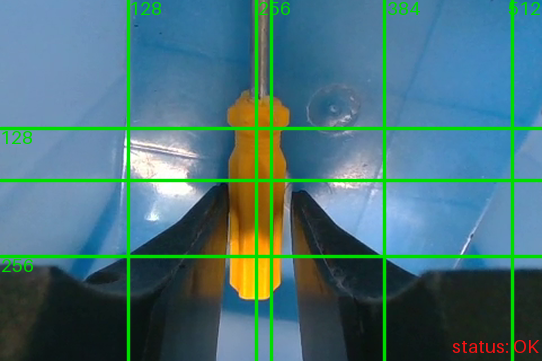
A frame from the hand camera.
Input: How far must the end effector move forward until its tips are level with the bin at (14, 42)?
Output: 25 mm
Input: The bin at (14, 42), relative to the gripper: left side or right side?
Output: left
